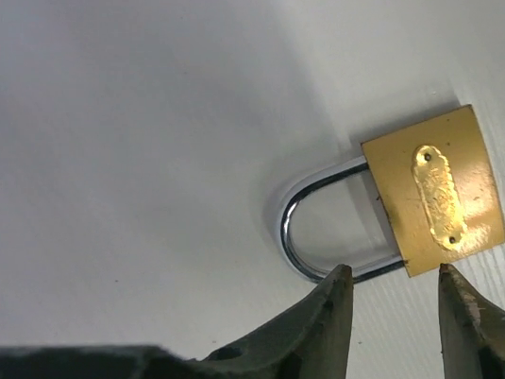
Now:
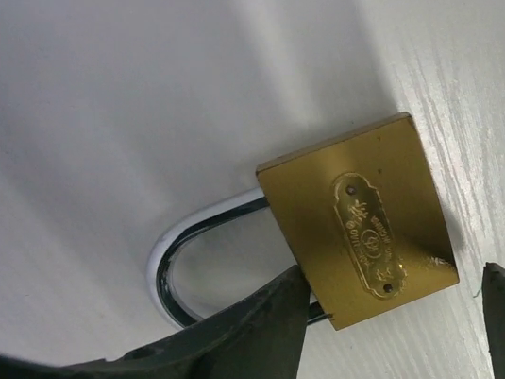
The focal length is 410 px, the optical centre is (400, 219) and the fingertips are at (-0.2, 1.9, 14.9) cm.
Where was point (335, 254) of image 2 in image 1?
[414, 209]
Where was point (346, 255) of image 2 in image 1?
[421, 209]
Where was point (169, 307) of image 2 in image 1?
[290, 256]
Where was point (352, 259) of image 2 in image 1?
[426, 213]
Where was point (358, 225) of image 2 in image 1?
[431, 186]
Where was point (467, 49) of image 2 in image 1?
out of view
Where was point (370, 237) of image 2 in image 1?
[440, 196]
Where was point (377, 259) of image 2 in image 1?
[444, 214]
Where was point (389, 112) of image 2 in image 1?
[453, 105]
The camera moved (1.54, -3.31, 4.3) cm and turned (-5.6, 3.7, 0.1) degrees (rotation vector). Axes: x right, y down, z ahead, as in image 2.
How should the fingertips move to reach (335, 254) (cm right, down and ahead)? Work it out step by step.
Same point in image 1: (414, 209)
Lens distortion: small
Corrected for the turn = (414, 209) rotated by (5.6, -3.7, -0.1) degrees = (387, 169)
Shift in y = 169 − 254 = -85 px
Pixels from centre = 169 − 219 = -50 px
Depth = (focal length × move down − pixels from centre × move ahead) / shift = (410 × (-3.31) − (-50) × 4.3) / (-85) = (-1357.1 − (-215)) / (-85) = -1142.1 / (-85) = 13.4 cm
Right of the camera = (x − centre x) × depth / focal length = (335 − 400) × 13.4 / 410 = -2.1 cm
Down from the camera = (y − centre y) × depth / focal length = (254 − 219) × 13.4 / 410 = 1.1 cm
Offset = (right, down, depth) − fingertips = (-2.1, 1.1, 13.4) − (-0.2, 1.9, 14.9) = (-1.9, -0.8, -1.5) cm
Between the fingers? maybe
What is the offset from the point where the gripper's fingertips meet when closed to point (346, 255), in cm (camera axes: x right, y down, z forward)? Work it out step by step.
Same point in image 1: (421, 209)
Lens distortion: small
Corrected for the turn = (421, 209) rotated by (5.6, -3.7, -0.1) degrees = (394, 169)
Shift in y = 169 − 255 = -86 px
Pixels from centre = 169 − 219 = -50 px
Depth = (focal length × move down − pixels from centre × move ahead) / shift = (410 × (-3.31) − (-50) × 4.3) / (-86) = (-1357.1 − (-215)) / (-86) = -1142.1 / (-86) = 13.3 cm
Right of the camera = (x − centre x) × depth / focal length = (346 − 400) × 13.3 / 410 = -1.8 cm
Down from the camera = (y − centre y) × depth / focal length = (255 − 219) × 13.3 / 410 = 1.2 cm
Offset = (right, down, depth) − fingertips = (-1.8, 1.2, 13.3) − (-0.2, 1.9, 14.9) = (-1.6, -0.7, -1.6) cm
Between the fingers? maybe
